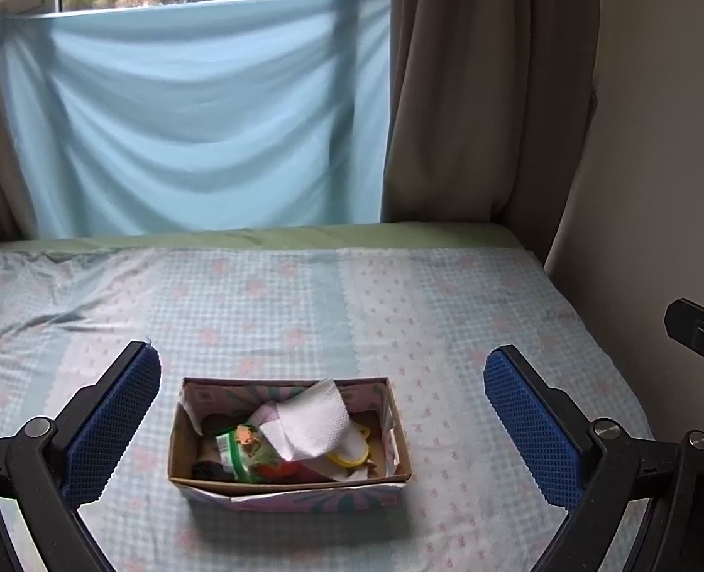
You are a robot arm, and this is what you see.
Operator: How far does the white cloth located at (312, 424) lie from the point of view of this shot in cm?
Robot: 52.5
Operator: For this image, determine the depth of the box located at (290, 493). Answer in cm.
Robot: 44.3
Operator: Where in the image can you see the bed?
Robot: (450, 305)
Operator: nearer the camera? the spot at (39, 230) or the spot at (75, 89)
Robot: spot at (75, 89)
